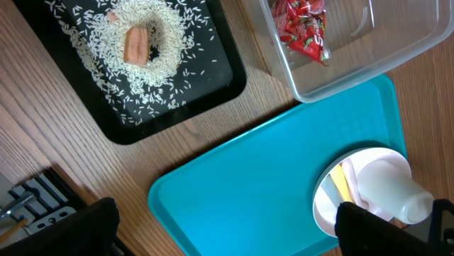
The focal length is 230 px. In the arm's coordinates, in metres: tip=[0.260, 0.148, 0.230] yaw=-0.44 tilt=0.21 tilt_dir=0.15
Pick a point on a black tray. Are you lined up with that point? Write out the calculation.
Black tray: at (211, 92)
Where the gripper would land: (197, 96)
Gap right in the picture ≈ 0.020 m
Gap up in the picture ≈ 0.005 m
Picture right, in the arm's axes = (cos(yaw), sin(yaw)) = (cos(-0.44), sin(-0.44)) = (0.905, -0.426)
Picture up, in the arm's axes = (-sin(yaw), cos(yaw)) = (0.426, 0.905)
Move = gap right · picture right + gap up · picture up = 0.020 · (0.905, -0.426) + 0.005 · (0.426, 0.905) = (0.020, -0.004) m
Goal = tip + move = (0.260, 0.148) + (0.020, -0.004) = (0.280, 0.144) m
Distance to move = √(0.020² + (-0.004)²) = 0.02040 m
Lined up (within 0.02 m)? 0.02040 ≥ 0.02, so no
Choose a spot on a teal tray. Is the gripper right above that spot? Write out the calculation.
Teal tray: at (230, 203)
Where the gripper would land: (197, 96)
Gap right in the picture ≈ 0.049 m
Gap up in the picture ≈ -0.181 m
Picture right, in the arm's axes = (cos(yaw), sin(yaw)) = (cos(-0.44), sin(-0.44)) = (0.905, -0.426)
Picture up, in the arm's axes = (-sin(yaw), cos(yaw)) = (0.426, 0.905)
Move = gap right · picture right + gap up · picture up = 0.049 · (0.905, -0.426) + (-0.181) · (0.426, 0.905) = (-0.033, -0.185) m
Goal = tip + move = (0.260, 0.148) + (-0.033, -0.185) = (0.227, -0.037) m
Distance to move = √((-0.033)² + (-0.185)²) = 0.188 m
Lined up (within 0.02 m)? 0.188 ≥ 0.02, so no
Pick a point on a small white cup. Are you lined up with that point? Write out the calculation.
Small white cup: at (388, 188)
Where the gripper would land: (197, 96)
Gap right in the picture ≈ 0.288 m
Gap up in the picture ≈ -0.141 m
Picture right, in the arm's axes = (cos(yaw), sin(yaw)) = (cos(-0.44), sin(-0.44)) = (0.905, -0.426)
Picture up, in the arm's axes = (-sin(yaw), cos(yaw)) = (0.426, 0.905)
Move = gap right · picture right + gap up · picture up = 0.288 · (0.905, -0.426) + (-0.141) · (0.426, 0.905) = (0.201, -0.250) m
Goal = tip + move = (0.260, 0.148) + (0.201, -0.250) = (0.461, -0.102) m
Distance to move = √(0.201² + (-0.250)²) = 0.321 m
Lined up (within 0.02 m)? 0.321 ≥ 0.02, so no
